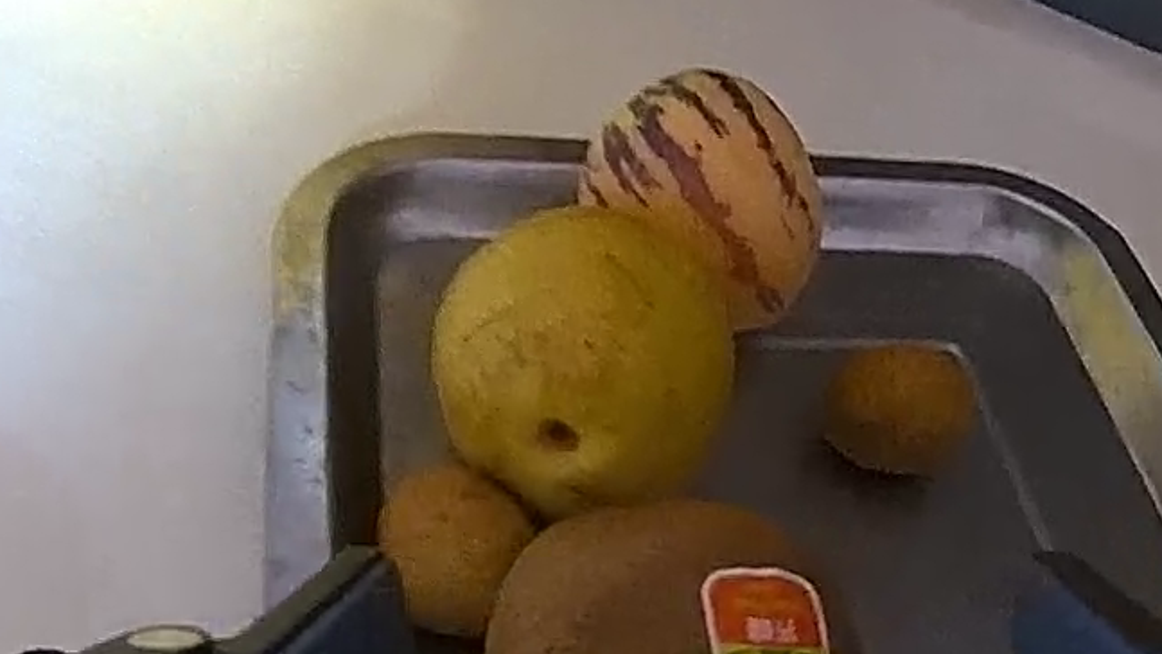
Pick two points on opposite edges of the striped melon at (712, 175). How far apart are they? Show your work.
True span ≈ 5.1 cm
Opposite edges: (622, 102), (814, 258)
Span in pixels = √((814 - 622)² + (258 - 102)²) = 247 px
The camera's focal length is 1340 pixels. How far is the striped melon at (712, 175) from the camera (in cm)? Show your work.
Depth = focal length × true span / span in pixels = 1340 × 5.1 / 247 = 27.7 cm
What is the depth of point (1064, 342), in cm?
32.3
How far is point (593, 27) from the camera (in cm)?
39.3
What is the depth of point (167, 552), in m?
0.213
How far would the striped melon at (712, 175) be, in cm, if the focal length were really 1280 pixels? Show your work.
Depth = focal length × true span / span in pixels = 1280 × 5.1 / 247 = 26.4 cm
